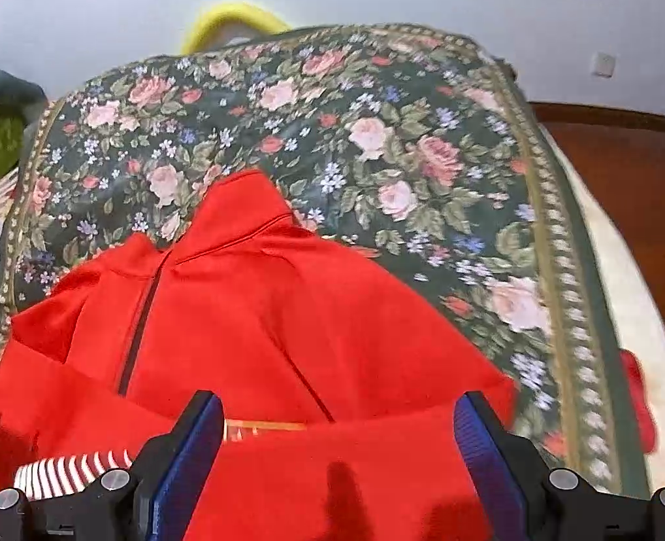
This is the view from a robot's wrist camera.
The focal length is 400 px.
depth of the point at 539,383 25.1 centimetres
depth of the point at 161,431 22.5 centimetres
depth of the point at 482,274 32.1 centimetres
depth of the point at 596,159 110.6 centimetres
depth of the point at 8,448 26.3 centimetres
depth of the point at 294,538 18.2 centimetres
